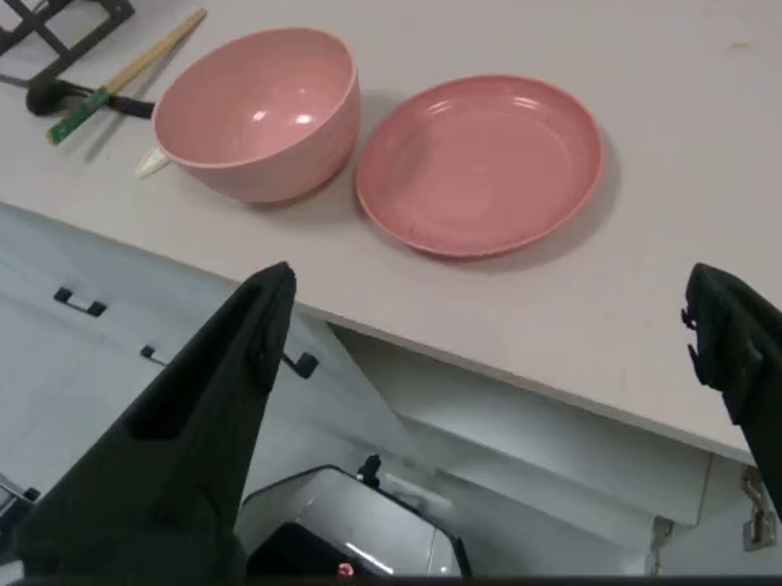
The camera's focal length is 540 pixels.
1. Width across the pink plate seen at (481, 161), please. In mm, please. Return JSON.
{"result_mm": 168}
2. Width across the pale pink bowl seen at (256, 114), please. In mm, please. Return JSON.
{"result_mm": 140}
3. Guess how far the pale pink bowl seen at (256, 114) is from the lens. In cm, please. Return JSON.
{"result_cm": 42.0}
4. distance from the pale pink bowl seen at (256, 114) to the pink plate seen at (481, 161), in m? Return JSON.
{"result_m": 0.184}
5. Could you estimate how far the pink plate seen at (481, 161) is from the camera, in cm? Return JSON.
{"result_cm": 38.6}
